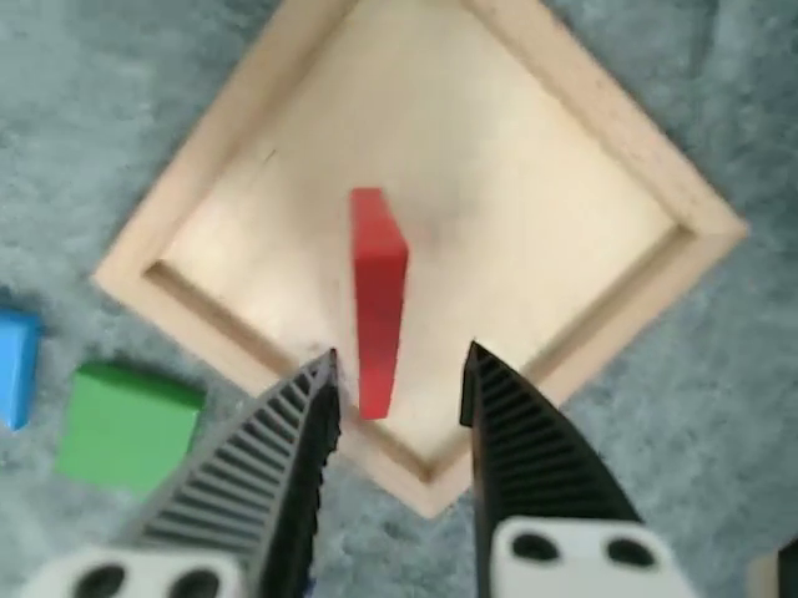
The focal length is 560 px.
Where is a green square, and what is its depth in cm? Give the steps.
Location: (131, 422)
Edges: (113, 486), (142, 375)
Size in pixels = √((142 − 113)² + (486 − 375)²) = 115 px
Real size ≈ 3.5 cm
Distance = focal length × real size / size in pixels = 560 × 3.5 / 115 = 17.0 cm
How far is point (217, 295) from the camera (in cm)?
16.4
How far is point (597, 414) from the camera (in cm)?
17.9
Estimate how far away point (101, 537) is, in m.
0.19
